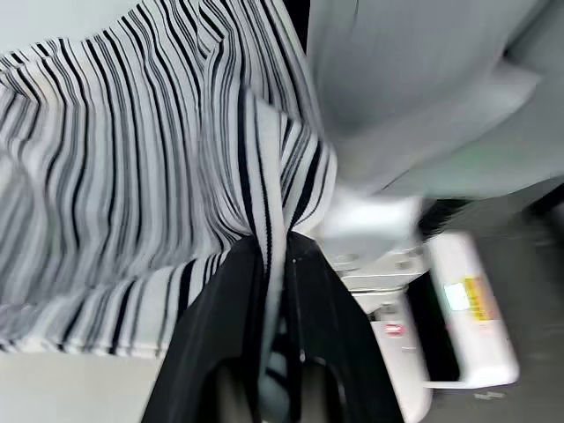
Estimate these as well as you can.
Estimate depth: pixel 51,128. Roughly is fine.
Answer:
19 centimetres.
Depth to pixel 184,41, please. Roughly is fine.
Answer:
18 centimetres.
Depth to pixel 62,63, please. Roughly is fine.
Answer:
19 centimetres.
